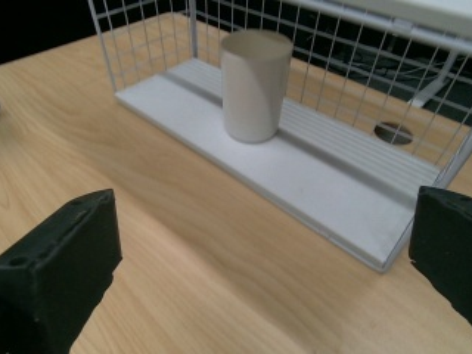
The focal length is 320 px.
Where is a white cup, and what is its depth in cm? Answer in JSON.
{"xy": [255, 49], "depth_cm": 34.5}
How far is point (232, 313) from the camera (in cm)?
25.3
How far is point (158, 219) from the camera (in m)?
0.316
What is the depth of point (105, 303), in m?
0.256
